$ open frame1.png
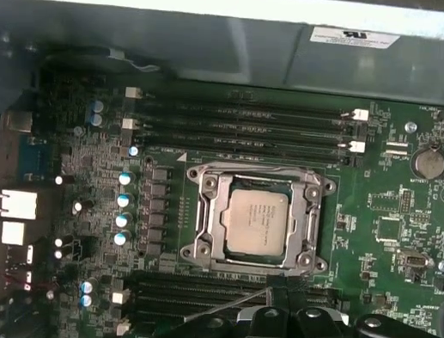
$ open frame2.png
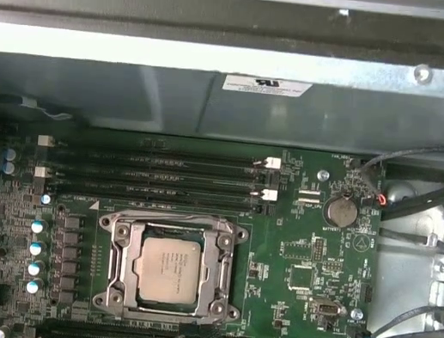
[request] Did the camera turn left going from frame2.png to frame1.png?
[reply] yes
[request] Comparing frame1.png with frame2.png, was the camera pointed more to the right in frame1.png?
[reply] no
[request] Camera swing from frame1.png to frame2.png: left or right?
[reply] right
